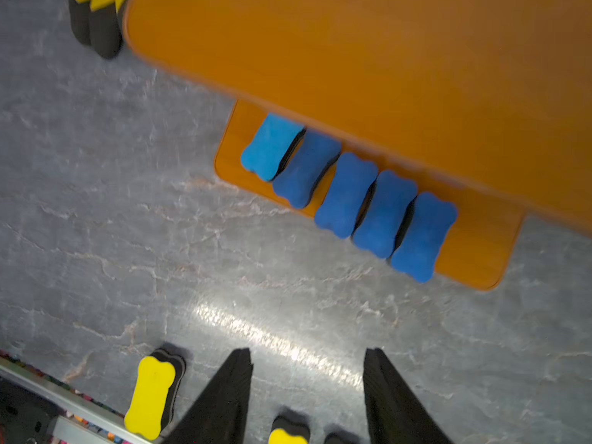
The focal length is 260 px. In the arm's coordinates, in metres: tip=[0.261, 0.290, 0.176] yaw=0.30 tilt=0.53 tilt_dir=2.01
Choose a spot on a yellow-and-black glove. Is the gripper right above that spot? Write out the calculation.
Yellow-and-black glove: at (96, 11)
Where the gripper would land: (319, 283)
Gap right in the picture ≈ -0.231 m
Gap up in the picture ≈ 0.260 m
Picture right, in the arm's axes = (cos(yaw), sin(yaw)) = (cos(0.30), sin(0.30)) = (0.955, 0.296)
Picture up, in the arm's axes = (-sin(yaw), cos(yaw)) = (-0.296, 0.955)
Move = gap right × picture right + gap up × picture up = -0.231 × (0.955, 0.296) + 0.260 × (-0.296, 0.955) = (-0.298, 0.180) m
Goal = tip + move = (0.261, 0.290) + (-0.298, 0.180) = (-0.037, 0.470) m
Distance to move = √((-0.298)² + 0.180²) = 0.348 m
Lined up (within 0.02 m)? 0.348 ≥ 0.02, so no
